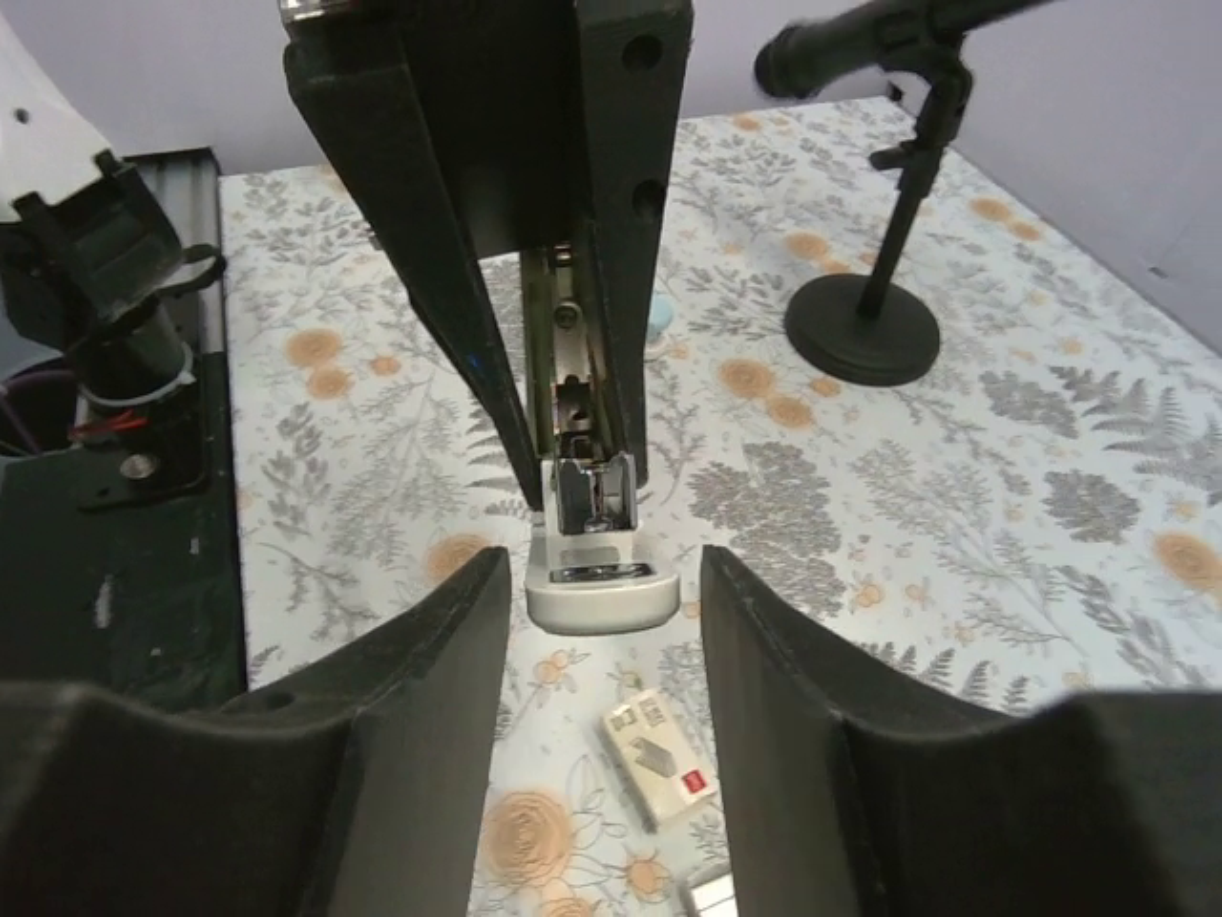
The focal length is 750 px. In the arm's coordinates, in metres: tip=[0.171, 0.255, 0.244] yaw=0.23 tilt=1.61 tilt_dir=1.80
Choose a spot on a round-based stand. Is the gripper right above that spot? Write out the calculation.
Round-based stand: at (884, 352)
Spot straight below the gripper: (604, 563)
Gap right in the picture ≈ 0.200 m
Gap up in the picture ≈ 0.327 m
Picture right, in the arm's axes = (cos(yaw), sin(yaw)) = (cos(0.23), sin(0.23)) = (0.974, 0.228)
Picture up, in the arm's axes = (-sin(yaw), cos(yaw)) = (-0.228, 0.974)
Move = gap right × picture right + gap up × picture up = 0.200 × (0.974, 0.228) + 0.327 × (-0.228, 0.974) = (0.120, 0.364) m
Target = tip + move = (0.171, 0.255) + (0.120, 0.364) = (0.291, 0.619) m
Distance to move = √(0.120² + 0.364²) = 0.383 m
Lined up (within 0.02 m)? 0.383 ≥ 0.02, so no
